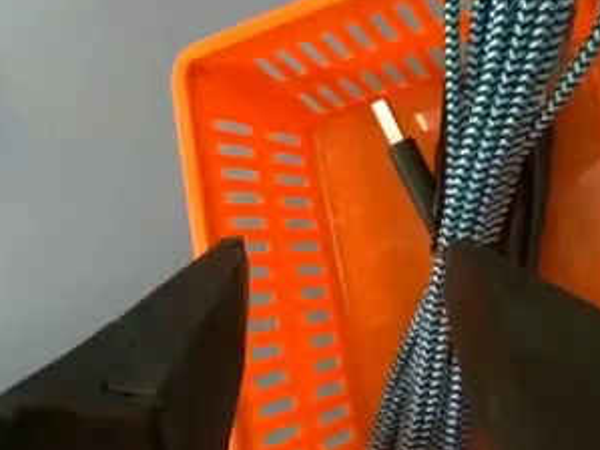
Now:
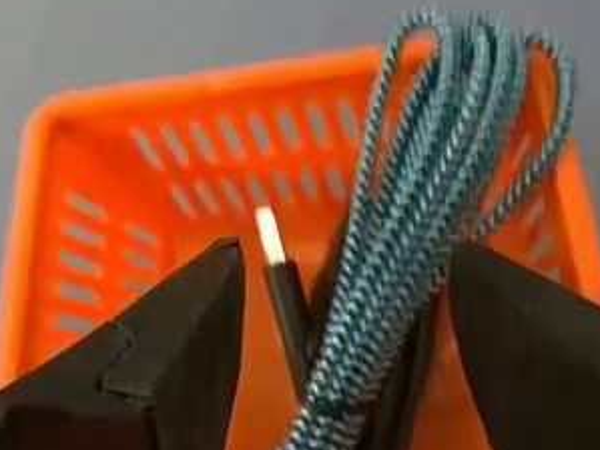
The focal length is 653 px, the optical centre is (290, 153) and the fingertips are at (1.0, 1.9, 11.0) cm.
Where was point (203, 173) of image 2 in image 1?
[322, 78]
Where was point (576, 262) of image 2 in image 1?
out of view
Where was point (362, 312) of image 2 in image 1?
[469, 175]
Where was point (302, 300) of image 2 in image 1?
[424, 166]
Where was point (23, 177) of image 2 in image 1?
[178, 118]
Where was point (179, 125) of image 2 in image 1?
[292, 45]
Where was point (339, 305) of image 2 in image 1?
[450, 171]
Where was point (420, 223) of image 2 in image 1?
[504, 94]
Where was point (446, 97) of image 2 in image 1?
out of view
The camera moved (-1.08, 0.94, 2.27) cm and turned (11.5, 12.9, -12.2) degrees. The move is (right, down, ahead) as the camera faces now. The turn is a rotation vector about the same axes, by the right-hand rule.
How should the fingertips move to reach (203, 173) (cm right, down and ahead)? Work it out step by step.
Match in image 1: (322, 78)
Lens distortion: small
With the camera's turn undone = (322, 78) rotated by (-11.5, -12.9, 12.2) degrees = (176, 202)
Parallax in y = 202 − 173 = 29 px
Pixels from centre = 202 − 153 = 49 px
Depth = (focal length × move down − pixels from centre × move ahead) / parallax = (653 × 0.94 − 49 × 2.27) / 29 = (613.82 − 111.23) / 29 = 502.59 / 29 = 17.3 cm
Right of the camera = (x − centre x) × depth / focal length = (203 − 290) × 17.3 / 653 = -2.3 cm
Down from the camera = (y − centre y) × depth / focal length = (173 − 153) × 17.3 / 653 = 0.5 cm
From the fingertips = (right, down, depth) − fingertips = (-2.3, 0.5, 17.3) − (1.0, 1.9, 11.0) = (-3.3, -1.4, 6.3) cm
Is that point where the fingertips would close? no
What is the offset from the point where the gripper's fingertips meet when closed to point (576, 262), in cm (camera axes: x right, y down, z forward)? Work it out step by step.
Match in image 1: out of view, so can't triangulate
Depth ≈ 11.4 cm
Right of the camera = (x − centre x) × depth / focal length = (576 − 290) × 11.4 / 653 = 5.0 cm
Down from the camera = (y − centre y) × depth / focal length = (262 − 153) × 11.4 / 653 = 1.9 cm
From the fingertips = (right, down, depth) − fingertips = (5.0, 1.9, 11.4) − (1.0, 1.9, 11.0) = (4.0, 0.0, 0.4) cm
Is that point where the fingertips would close? maybe
